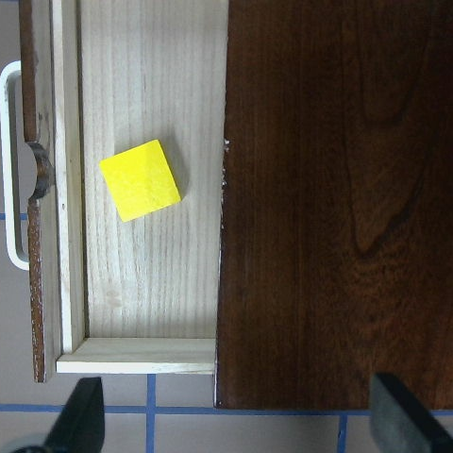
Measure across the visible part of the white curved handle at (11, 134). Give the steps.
Real size ≈ 16.0 cm
Edge pixels: (9, 63), (17, 266)
Size in the image = √((17 - 9)² + (266 - 63)²) = 203 px
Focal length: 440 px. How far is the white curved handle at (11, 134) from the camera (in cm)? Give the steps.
Distance from the camera = focal length · real size / size in the image = 440 · 16.0 / 203 = 34.7 cm
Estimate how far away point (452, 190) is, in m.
0.300
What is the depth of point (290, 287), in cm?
30.5
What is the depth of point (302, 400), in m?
0.317
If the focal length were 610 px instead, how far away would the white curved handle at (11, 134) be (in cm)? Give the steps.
Distance from the camera = focal length · real size / size in the image = 610 · 16.0 / 203 = 48.1 cm
